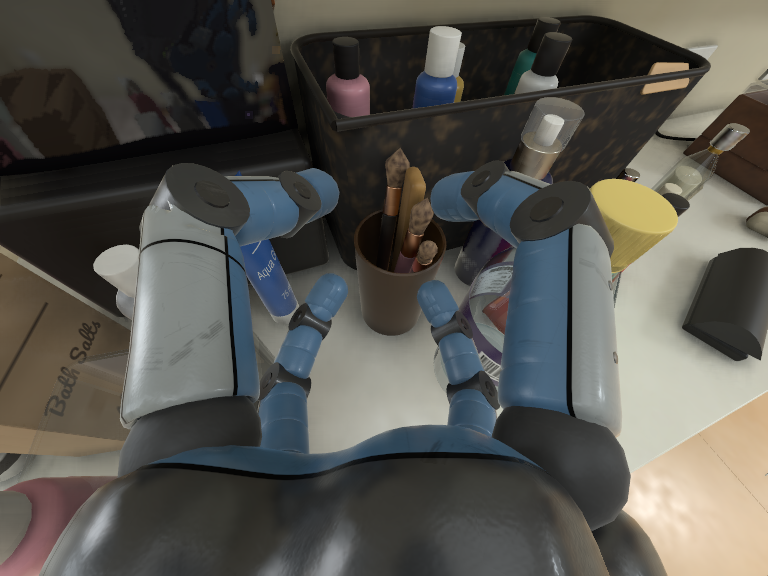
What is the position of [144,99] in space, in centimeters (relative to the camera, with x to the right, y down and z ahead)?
(-18.3, -14.4, 21.6)

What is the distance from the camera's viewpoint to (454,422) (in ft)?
0.363

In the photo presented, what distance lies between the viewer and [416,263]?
0.232m

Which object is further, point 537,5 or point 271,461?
point 537,5

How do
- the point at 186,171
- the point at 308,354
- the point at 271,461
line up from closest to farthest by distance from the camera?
the point at 271,461 → the point at 186,171 → the point at 308,354

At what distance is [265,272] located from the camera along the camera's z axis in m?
0.251

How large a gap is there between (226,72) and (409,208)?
0.183 metres

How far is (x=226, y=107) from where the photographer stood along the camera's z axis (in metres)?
0.240

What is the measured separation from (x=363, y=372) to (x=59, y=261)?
28.6 cm

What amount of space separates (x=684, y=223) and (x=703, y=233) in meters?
0.029

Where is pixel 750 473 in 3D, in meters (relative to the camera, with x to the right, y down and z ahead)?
(1.267, 0.641, 0.974)

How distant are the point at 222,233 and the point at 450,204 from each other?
77mm

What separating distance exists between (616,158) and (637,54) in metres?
0.138

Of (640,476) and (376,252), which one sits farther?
(640,476)

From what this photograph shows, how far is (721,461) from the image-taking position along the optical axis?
99.0cm

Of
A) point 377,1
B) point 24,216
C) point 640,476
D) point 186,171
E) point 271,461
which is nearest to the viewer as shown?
point 271,461

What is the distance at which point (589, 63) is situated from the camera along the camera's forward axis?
1.389 ft

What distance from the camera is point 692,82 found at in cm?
30.8

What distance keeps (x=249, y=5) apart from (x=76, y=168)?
0.617 feet

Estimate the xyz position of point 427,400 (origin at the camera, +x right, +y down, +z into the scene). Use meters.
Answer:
(0.045, 0.116, 0.291)

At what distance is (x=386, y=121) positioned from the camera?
215 millimetres

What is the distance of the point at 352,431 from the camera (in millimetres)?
272

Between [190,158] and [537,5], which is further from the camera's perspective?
[537,5]
